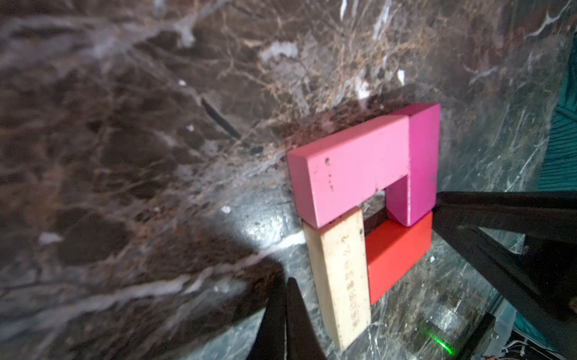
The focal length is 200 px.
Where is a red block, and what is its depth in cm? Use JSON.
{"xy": [395, 244], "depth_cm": 11.3}
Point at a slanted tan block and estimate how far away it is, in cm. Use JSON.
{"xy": [335, 244], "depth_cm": 8.9}
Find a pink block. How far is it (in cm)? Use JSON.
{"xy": [347, 165], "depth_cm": 8.1}
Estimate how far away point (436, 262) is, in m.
0.19
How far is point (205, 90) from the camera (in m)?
0.06
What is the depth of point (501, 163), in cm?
22.1
